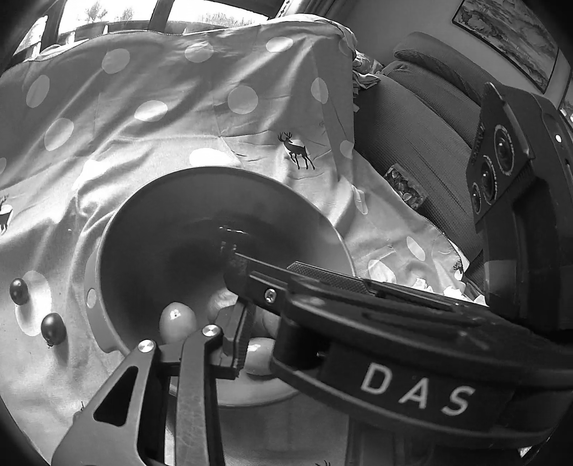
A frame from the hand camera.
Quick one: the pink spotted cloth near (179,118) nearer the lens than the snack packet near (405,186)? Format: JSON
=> {"estimate": true}
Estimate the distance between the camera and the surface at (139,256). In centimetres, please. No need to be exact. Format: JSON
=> {"estimate_cm": 16}
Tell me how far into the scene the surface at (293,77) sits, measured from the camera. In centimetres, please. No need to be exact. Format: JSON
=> {"estimate_cm": 41}
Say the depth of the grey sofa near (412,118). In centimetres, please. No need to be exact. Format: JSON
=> {"estimate_cm": 54}
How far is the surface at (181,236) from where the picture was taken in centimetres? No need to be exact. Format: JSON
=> {"estimate_cm": 21}
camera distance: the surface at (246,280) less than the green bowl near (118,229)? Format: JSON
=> {"estimate": true}
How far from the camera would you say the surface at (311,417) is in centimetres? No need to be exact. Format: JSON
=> {"estimate_cm": 15}
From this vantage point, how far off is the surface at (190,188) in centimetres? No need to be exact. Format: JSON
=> {"estimate_cm": 20}
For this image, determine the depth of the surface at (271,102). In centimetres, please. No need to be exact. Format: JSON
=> {"estimate_cm": 43}
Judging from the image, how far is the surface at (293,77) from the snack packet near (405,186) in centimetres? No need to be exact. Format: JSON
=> {"estimate_cm": 38}
